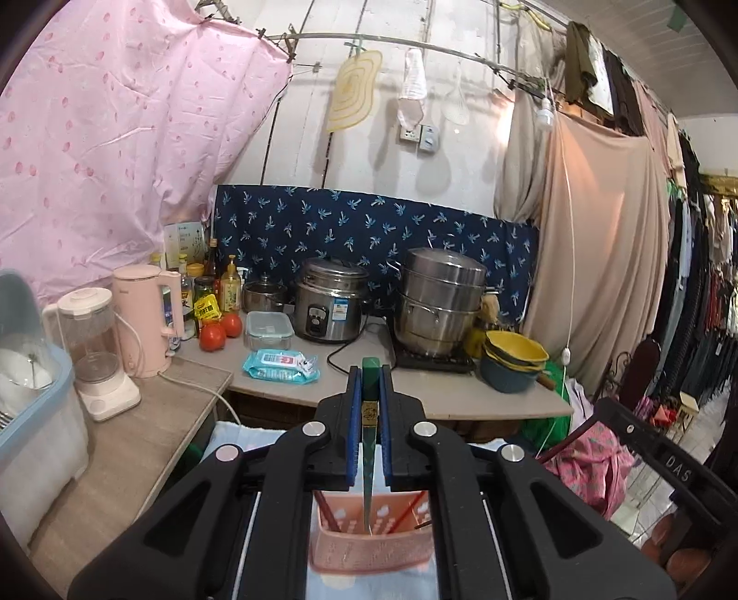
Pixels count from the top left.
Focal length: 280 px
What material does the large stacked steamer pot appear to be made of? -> Shiny metal, likely stainless steel
Is the desk at (461, 397) nearer the camera than the rice cooker at (330, 307), or is it the reverse? Use a full sentence. -> Out of the desk at (461, 397) and the rice cooker at (330, 307), closest to the camera is the desk.
Let me know the depth of the spot at (475, 247). Use a full sentence. -> The spot at (475, 247) lies at roughly 116.3 centimetres from the camera.
As seen in the photo, which lies farther from the camera: the spot at (397, 481) or the spot at (352, 355)? Use a full sentence. -> Of the spot at (397, 481) and the spot at (352, 355), the one sitting further away is the spot at (352, 355).
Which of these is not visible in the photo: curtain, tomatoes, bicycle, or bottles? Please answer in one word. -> Bicycle
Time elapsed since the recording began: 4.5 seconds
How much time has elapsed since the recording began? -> 4.5 seconds
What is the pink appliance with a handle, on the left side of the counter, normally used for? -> Boiling water
